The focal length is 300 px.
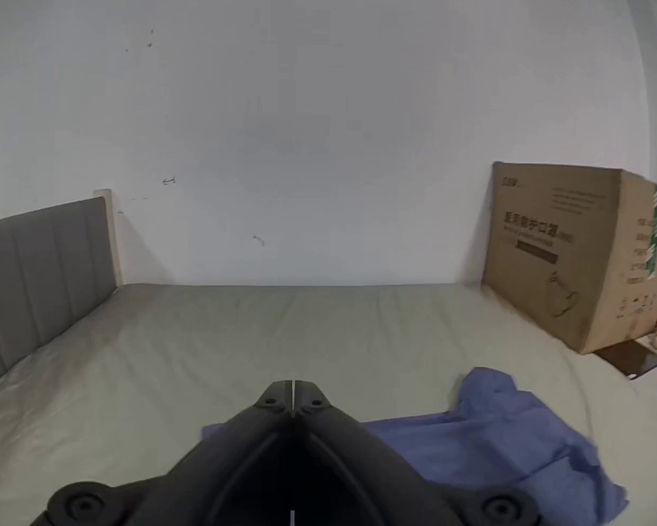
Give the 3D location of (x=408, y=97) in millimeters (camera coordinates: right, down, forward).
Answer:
(304, -596, 987)

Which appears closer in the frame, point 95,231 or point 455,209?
point 95,231

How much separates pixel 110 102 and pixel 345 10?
955 mm

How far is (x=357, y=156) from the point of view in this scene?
3.399 ft

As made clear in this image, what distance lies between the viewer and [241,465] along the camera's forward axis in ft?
0.205

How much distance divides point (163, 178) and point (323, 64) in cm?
71.3

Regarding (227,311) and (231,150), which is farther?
(231,150)

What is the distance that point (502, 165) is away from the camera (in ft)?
3.426

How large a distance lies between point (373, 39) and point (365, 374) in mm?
1082

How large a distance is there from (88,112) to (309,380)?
4.116ft

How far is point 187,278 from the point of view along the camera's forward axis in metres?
1.095

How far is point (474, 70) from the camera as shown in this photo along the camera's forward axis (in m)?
0.968

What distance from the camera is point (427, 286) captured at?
1.141 metres

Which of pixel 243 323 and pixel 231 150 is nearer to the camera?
pixel 243 323

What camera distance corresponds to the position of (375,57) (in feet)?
3.052

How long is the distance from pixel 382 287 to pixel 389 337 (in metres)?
0.362

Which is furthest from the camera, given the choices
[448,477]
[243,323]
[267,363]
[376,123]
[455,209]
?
[455,209]

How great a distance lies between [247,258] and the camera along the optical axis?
3.605 feet

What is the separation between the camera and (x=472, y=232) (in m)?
1.168

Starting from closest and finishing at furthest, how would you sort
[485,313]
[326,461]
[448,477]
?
[326,461], [448,477], [485,313]

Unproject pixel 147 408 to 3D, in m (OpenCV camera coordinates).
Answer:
(-0.325, 0.274, 0.453)

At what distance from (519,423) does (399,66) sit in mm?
1123

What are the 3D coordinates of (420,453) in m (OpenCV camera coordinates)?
(0.152, 0.299, 0.413)
